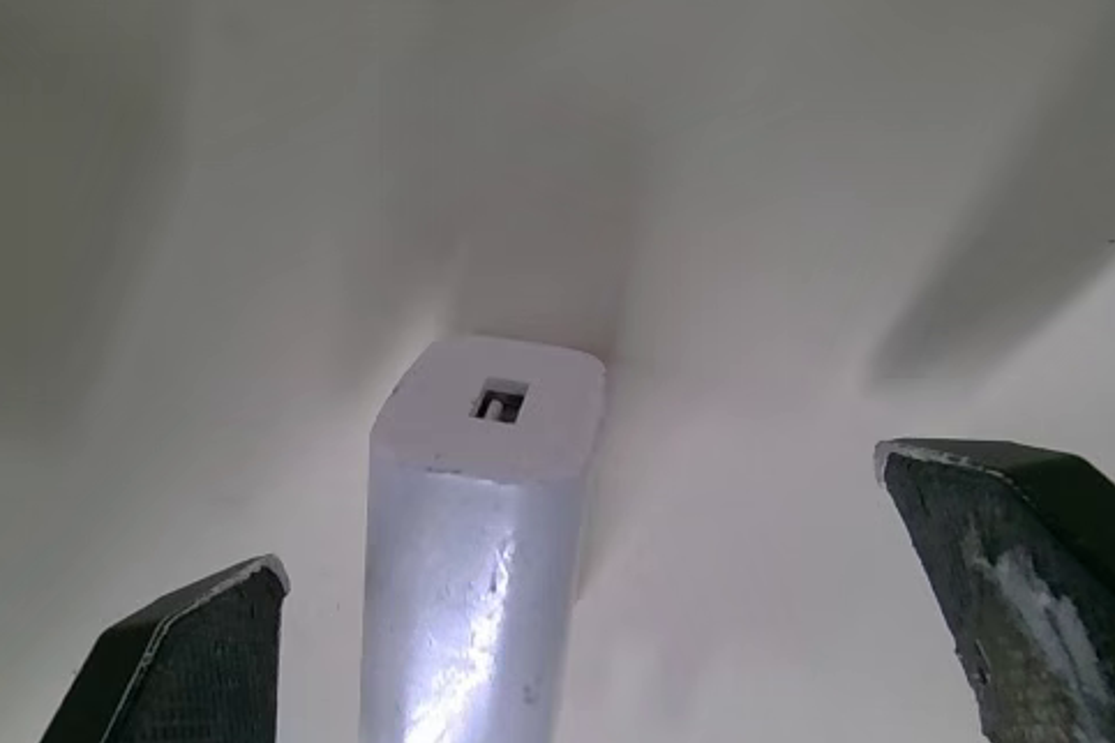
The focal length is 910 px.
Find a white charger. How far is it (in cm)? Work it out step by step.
Pixel: (469, 582)
Endpoints: (366, 559), (576, 590)
Span in pixels = √((576 − 366)² + (590 − 559)²) = 212 px
True span ≈ 2.3 cm
Distance = focal length × true span ÷ span in pixels = 910 × 2.3 ÷ 212 = 9.9 cm
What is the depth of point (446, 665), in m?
0.100
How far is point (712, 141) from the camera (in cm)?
10.6
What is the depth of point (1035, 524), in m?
0.073
